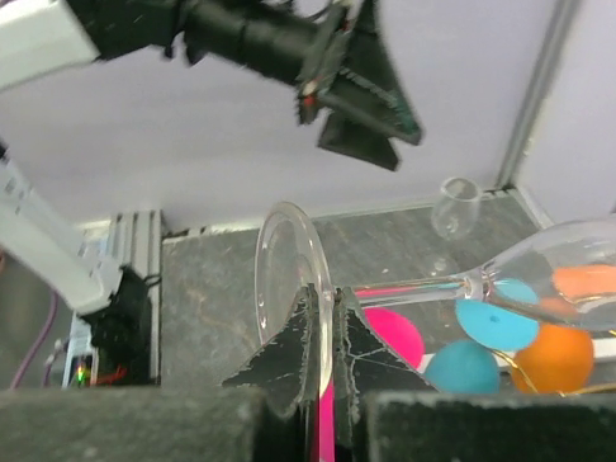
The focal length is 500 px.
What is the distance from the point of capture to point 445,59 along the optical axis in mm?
854

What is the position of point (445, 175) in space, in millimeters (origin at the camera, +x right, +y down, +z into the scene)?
(292, -117, 1038)

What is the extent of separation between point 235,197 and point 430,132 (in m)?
0.400

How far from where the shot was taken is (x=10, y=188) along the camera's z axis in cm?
51.1

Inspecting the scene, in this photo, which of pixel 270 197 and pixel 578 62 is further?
pixel 270 197

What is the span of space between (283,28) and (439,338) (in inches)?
20.95

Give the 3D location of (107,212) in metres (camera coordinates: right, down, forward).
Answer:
(-0.374, -0.034, 0.942)

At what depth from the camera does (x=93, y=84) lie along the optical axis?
0.770 meters

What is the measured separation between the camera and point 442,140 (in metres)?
0.972

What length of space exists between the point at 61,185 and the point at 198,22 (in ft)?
1.995

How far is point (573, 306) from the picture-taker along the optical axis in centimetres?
15.9

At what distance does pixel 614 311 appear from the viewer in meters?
0.158

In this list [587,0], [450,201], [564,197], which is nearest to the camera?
[450,201]

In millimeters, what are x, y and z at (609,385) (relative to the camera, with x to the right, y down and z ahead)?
(436, 223, 684)

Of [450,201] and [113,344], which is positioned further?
[450,201]

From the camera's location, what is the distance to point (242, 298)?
805mm

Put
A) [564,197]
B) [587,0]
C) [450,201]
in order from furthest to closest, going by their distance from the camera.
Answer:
1. [564,197]
2. [587,0]
3. [450,201]

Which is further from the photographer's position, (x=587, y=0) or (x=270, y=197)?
(x=270, y=197)

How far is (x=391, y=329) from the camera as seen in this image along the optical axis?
423mm

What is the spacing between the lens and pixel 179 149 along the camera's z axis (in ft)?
2.877

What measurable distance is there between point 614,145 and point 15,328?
38.04 inches

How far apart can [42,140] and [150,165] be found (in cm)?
16.9

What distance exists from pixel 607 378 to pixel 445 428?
0.816 meters
